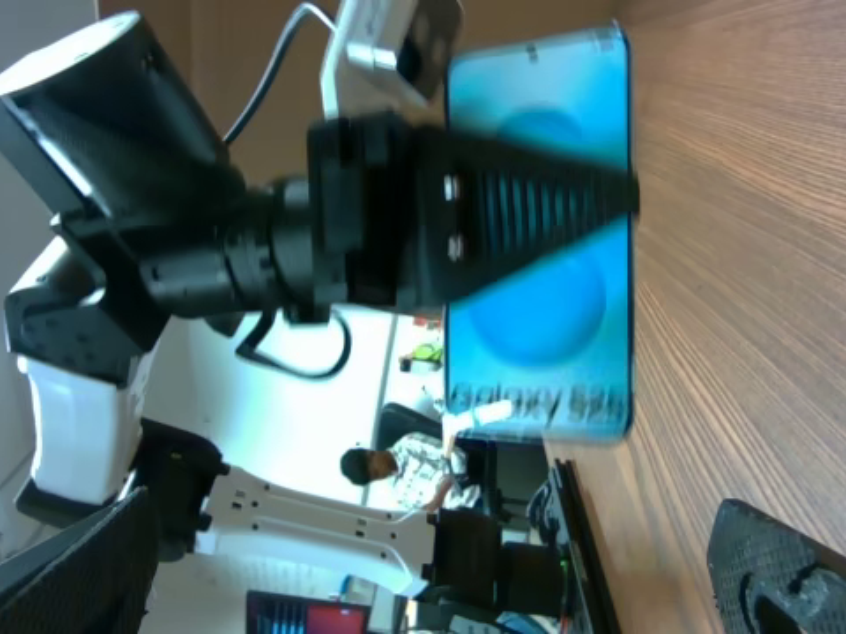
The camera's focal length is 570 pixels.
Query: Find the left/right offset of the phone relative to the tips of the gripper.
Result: Right 3.7 cm.
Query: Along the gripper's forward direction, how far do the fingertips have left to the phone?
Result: About 14.8 cm.
